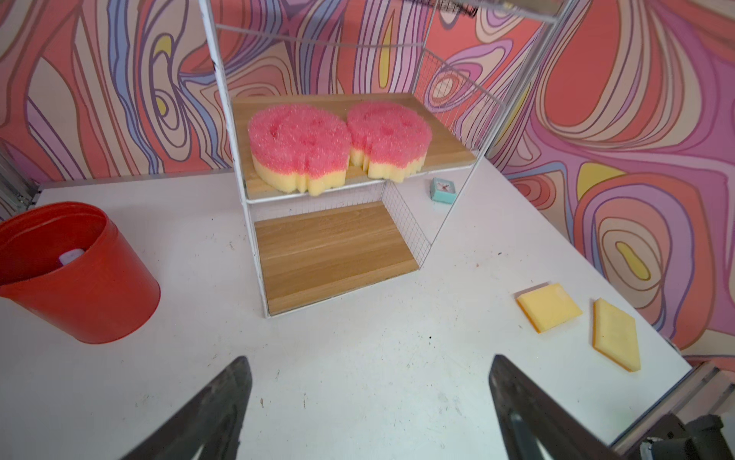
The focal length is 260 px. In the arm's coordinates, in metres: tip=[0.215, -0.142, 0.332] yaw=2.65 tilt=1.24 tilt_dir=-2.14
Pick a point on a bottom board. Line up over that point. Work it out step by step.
Bottom board: pixel (327, 253)
Spot straight below the gripper: (314, 457)
Error right in the picture ≈ -0.013 m, ignoring height (the point only appears right of the landing spot because of the viewpoint)
Error up in the picture ≈ 0.285 m
Picture right, in the arm's axes = (cos(yaw), sin(yaw)) = (cos(2.65), sin(2.65)) = (-0.882, 0.472)
Picture up, in the arm's axes = (-sin(yaw), cos(yaw)) = (-0.472, -0.882)
Move = error right × picture right + error up × picture up = -0.013 × (-0.882, 0.472) + 0.285 × (-0.472, -0.882) = (-0.123, -0.258) m
New position = tip + move = (0.215, -0.142) + (-0.123, -0.258) = (0.092, -0.400) m
Distance to move = √((-0.123)² + (-0.258)²) = 0.286 m
Lined up before moving (within 0.02 m)? 0.286 ≥ 0.02, so no
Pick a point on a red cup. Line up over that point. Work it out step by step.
Red cup: pixel (95, 296)
Spot straight below the gripper: (314, 457)
Error right in the picture ≈ -0.275 m
Error up in the picture ≈ 0.128 m
Picture right, in the arm's axes = (cos(yaw), sin(yaw)) = (cos(2.65), sin(2.65)) = (-0.882, 0.472)
Picture up, in the arm's axes = (-sin(yaw), cos(yaw)) = (-0.472, -0.882)
Move = error right × picture right + error up × picture up = -0.275 × (-0.882, 0.472) + 0.128 × (-0.472, -0.882) = (0.182, -0.243) m
New position = tip + move = (0.215, -0.142) + (0.182, -0.243) = (0.397, -0.385) m
Distance to move = √(0.182² + (-0.243)²) = 0.304 m
Lined up before moving (within 0.02 m)? 0.304 ≥ 0.02, so no
